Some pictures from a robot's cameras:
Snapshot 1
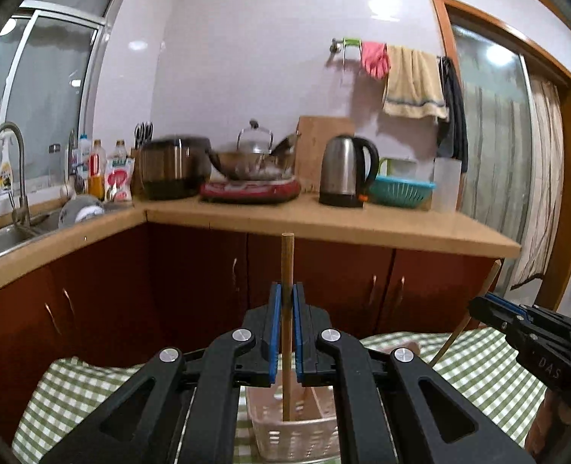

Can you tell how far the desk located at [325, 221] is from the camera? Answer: 0.534m.
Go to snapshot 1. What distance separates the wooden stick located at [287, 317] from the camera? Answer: 0.117m.
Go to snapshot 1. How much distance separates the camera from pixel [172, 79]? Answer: 1.053m.
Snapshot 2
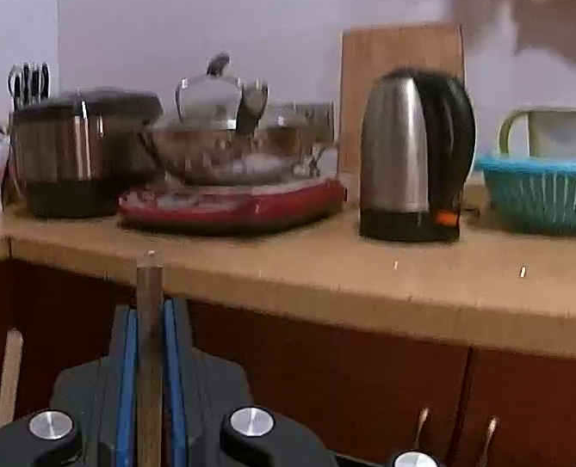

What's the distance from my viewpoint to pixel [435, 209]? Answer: 0.667m.
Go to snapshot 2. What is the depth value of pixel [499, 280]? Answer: 0.514m.
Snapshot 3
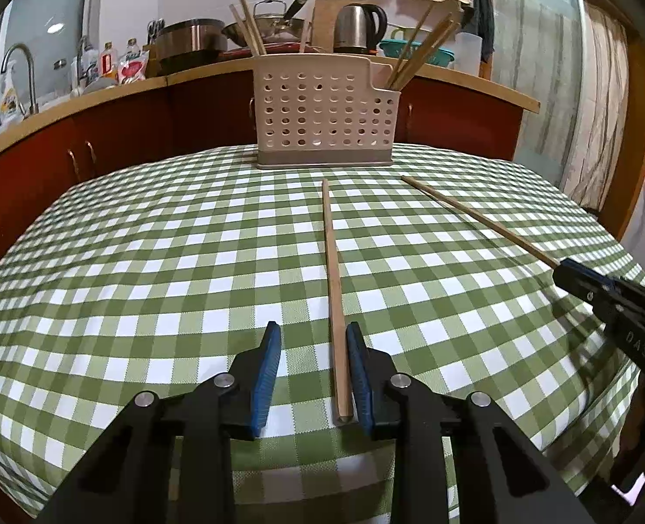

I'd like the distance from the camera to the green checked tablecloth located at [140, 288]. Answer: 0.145m.
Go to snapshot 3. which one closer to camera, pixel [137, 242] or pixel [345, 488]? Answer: Pixel [345, 488].
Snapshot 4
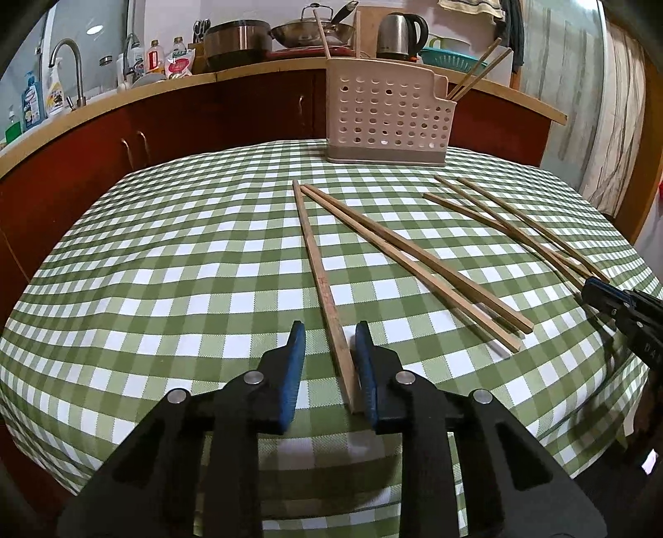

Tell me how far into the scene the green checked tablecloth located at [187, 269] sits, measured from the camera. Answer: 0.160m.
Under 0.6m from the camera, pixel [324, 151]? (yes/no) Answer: Yes.
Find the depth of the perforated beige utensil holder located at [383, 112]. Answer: 0.275m.
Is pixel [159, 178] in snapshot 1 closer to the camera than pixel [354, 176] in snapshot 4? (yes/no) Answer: No.
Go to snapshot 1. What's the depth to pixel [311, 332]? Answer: 0.083m.
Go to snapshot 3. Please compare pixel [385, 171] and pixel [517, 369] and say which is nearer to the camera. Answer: Pixel [517, 369].
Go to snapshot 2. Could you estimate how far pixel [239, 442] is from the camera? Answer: 0.078m.
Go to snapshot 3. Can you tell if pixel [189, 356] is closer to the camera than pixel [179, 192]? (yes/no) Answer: Yes.
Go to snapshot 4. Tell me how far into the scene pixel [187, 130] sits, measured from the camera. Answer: 0.600m.
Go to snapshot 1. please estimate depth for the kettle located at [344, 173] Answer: 0.672m.
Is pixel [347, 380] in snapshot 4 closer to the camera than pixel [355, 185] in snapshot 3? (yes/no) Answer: Yes.
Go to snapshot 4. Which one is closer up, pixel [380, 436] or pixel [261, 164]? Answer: Pixel [380, 436].
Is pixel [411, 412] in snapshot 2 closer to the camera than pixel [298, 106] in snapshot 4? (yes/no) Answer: Yes.
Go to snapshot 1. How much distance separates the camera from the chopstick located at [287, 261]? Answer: 0.115m.
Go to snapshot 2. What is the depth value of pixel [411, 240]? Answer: 0.678m.
